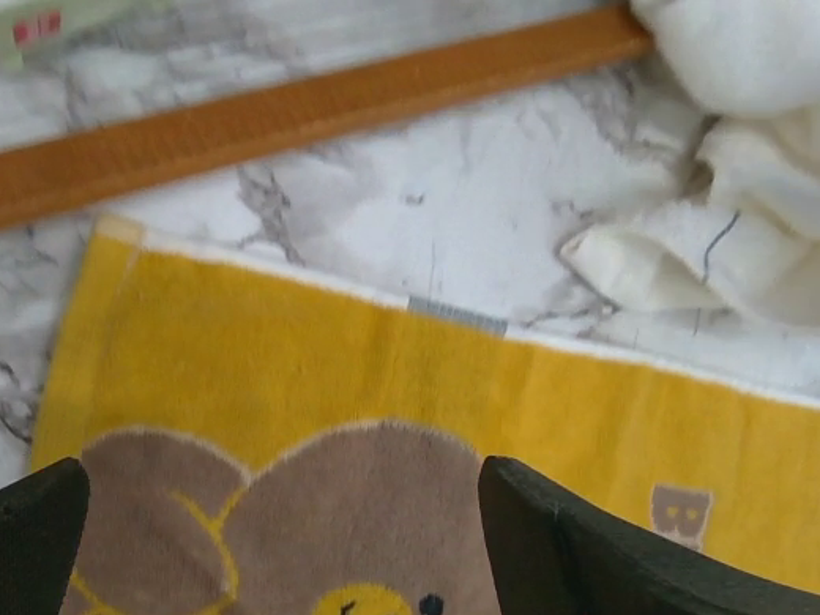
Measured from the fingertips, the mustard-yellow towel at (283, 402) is 0.094 m away.
